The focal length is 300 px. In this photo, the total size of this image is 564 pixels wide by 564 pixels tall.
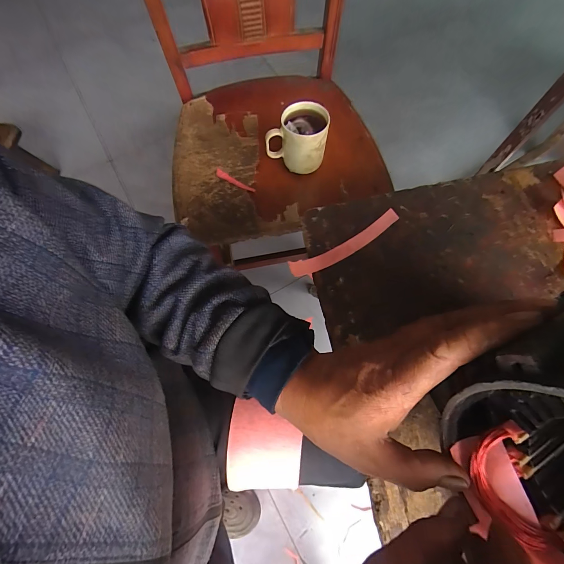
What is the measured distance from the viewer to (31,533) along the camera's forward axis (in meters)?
0.15

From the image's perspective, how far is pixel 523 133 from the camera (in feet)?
2.28

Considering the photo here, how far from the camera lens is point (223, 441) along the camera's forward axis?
37.8 cm

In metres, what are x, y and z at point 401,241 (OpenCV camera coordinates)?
(0.142, -0.049, 0.354)

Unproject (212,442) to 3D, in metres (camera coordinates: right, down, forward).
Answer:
(-0.088, 0.204, 0.376)

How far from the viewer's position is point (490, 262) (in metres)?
0.34

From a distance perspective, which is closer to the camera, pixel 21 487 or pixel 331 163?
pixel 21 487

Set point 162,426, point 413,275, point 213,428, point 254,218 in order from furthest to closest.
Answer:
point 254,218, point 213,428, point 413,275, point 162,426

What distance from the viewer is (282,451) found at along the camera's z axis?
369mm

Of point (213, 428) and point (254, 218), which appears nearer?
point (213, 428)

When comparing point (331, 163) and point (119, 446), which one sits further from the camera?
point (331, 163)

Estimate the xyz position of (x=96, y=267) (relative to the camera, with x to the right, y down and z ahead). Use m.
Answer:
(-0.146, -0.011, 0.235)

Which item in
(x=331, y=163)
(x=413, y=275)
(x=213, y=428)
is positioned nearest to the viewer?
(x=413, y=275)

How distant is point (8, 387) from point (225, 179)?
522 mm

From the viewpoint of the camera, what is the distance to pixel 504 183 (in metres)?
0.37

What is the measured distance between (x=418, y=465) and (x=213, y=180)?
1.873ft

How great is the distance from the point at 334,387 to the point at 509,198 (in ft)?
1.11

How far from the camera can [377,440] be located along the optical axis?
0.20 metres

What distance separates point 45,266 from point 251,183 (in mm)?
460

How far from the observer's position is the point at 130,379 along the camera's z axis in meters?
0.21

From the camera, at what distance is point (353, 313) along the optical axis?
12.93 inches

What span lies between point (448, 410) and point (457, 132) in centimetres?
137.4

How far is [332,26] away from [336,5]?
35 millimetres
